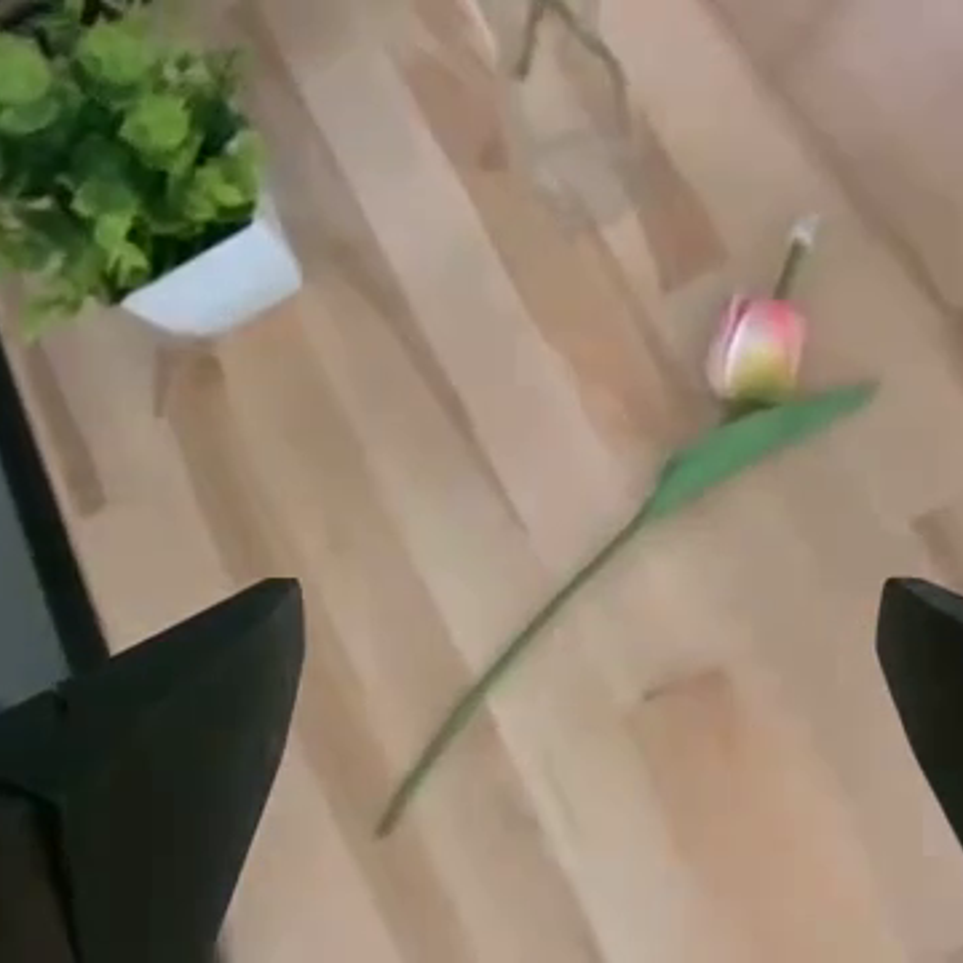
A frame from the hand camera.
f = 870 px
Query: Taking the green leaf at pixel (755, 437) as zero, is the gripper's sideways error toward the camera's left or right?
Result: left
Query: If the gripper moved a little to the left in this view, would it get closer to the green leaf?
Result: no
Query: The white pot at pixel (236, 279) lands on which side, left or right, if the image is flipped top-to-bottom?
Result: left
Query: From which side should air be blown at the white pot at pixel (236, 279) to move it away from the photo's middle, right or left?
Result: right
